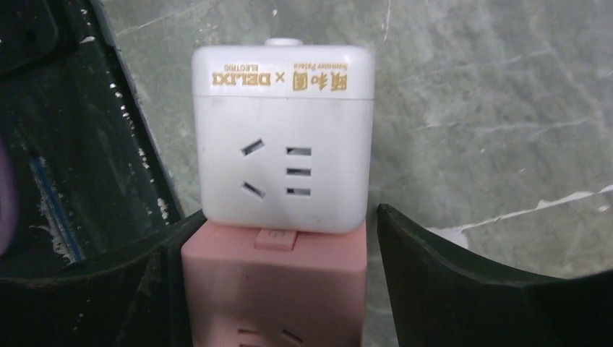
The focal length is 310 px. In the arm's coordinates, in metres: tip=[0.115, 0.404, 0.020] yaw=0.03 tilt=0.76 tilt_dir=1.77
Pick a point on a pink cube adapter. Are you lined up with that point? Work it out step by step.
Pink cube adapter: pixel (270, 289)
Spot straight below the gripper: (300, 211)
Offset right in the image ≈ 0.004 m
Offset up in the image ≈ -0.007 m
Image right, in the arm's axes = (cos(yaw), sin(yaw)) = (cos(0.03), sin(0.03)) = (1.000, 0.030)
Image up, in the arm's axes = (-sin(yaw), cos(yaw)) = (-0.030, 1.000)
Move = offset right · image right + offset up · image up = 0.004 · (1.000, 0.030) + (-0.007) · (-0.030, 1.000) = (0.004, -0.007) m
New position = tip + move = (0.115, 0.404) + (0.004, -0.007) = (0.119, 0.397) m
Length of the move = √(0.004² + (-0.007)²) = 0.008 m
Lined up (within 0.02 m)? 0.008 < 0.02, so yes
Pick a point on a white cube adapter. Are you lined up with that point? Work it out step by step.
White cube adapter: pixel (284, 137)
Spot straight below the gripper: (300, 211)
Offset right in the image ≈ 0.007 m, ignoring height (the point only appears left of the landing spot because of the viewpoint)
Offset up in the image ≈ 0.036 m
Image right, in the arm's axes = (cos(yaw), sin(yaw)) = (cos(0.03), sin(0.03)) = (1.000, 0.030)
Image up, in the arm's axes = (-sin(yaw), cos(yaw)) = (-0.030, 1.000)
Move = offset right · image right + offset up · image up = 0.007 · (1.000, 0.030) + 0.036 · (-0.030, 1.000) = (0.006, 0.036) m
New position = tip + move = (0.115, 0.404) + (0.006, 0.036) = (0.121, 0.440) m
Length of the move = √(0.006² + 0.036²) = 0.036 m
Lined up (within 0.02 m)? 0.036 ≥ 0.02, so no
